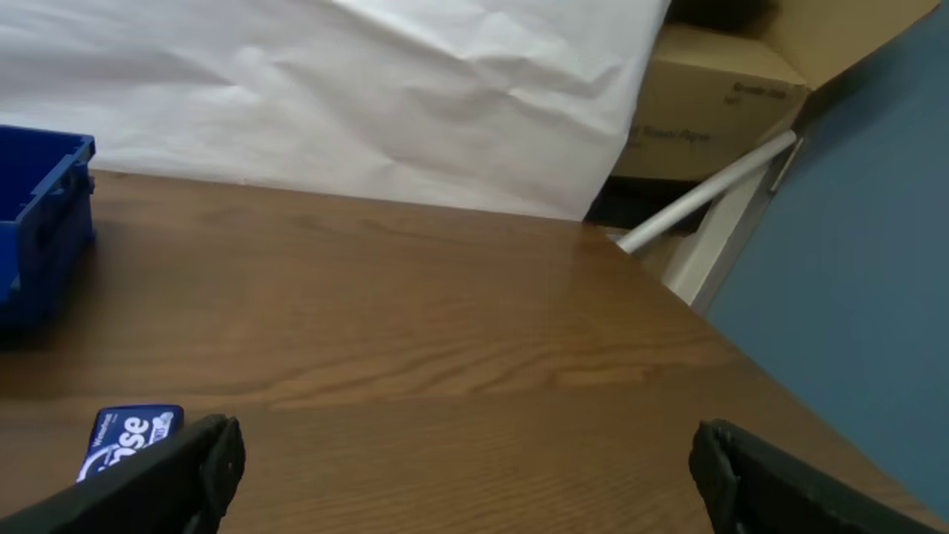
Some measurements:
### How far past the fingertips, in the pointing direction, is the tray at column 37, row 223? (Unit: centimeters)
approximately 19.3 cm

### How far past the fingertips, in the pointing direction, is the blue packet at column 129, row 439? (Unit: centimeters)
approximately 9.6 cm

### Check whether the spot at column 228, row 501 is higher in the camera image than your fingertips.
no

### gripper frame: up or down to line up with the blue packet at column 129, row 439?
down

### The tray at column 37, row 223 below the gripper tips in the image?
no

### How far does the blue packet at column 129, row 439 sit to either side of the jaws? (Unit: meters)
0.173 m to the left

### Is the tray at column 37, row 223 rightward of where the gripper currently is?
no

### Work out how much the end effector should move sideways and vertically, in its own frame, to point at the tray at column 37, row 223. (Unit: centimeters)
26.7 cm to the left and 3.9 cm down

